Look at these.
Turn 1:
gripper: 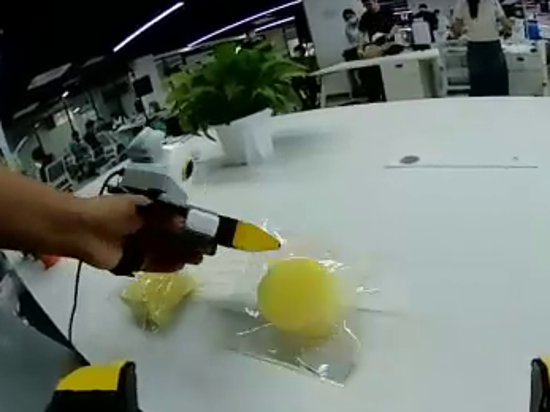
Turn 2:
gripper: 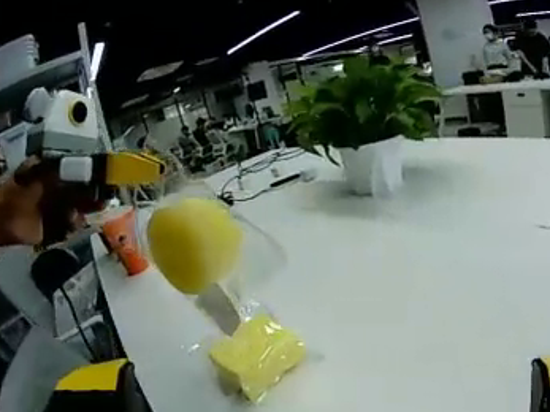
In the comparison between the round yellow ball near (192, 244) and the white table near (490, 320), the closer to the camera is the round yellow ball.
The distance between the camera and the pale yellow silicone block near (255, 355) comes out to thirty-three centimetres.
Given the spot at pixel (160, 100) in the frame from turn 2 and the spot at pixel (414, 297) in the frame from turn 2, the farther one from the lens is the spot at pixel (160, 100) in the frame from turn 2.
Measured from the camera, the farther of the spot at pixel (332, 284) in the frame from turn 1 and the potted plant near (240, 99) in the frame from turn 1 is the potted plant near (240, 99) in the frame from turn 1.
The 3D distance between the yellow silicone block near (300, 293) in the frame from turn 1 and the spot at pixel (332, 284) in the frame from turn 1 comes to three centimetres.
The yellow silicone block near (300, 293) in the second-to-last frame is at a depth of thirty centimetres.
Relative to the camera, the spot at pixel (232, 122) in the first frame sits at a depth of eighty-two centimetres.
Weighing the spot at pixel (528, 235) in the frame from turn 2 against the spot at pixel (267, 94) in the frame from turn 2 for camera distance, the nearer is the spot at pixel (528, 235) in the frame from turn 2.
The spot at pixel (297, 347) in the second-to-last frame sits thirty centimetres from the camera.
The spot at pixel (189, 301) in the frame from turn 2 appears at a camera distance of fifty-seven centimetres.
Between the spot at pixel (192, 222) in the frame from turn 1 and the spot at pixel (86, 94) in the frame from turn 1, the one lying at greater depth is the spot at pixel (86, 94) in the frame from turn 1.
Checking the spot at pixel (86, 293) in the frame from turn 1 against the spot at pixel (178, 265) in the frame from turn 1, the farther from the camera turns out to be the spot at pixel (86, 293) in the frame from turn 1.
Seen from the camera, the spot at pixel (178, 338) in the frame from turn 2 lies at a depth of forty-six centimetres.
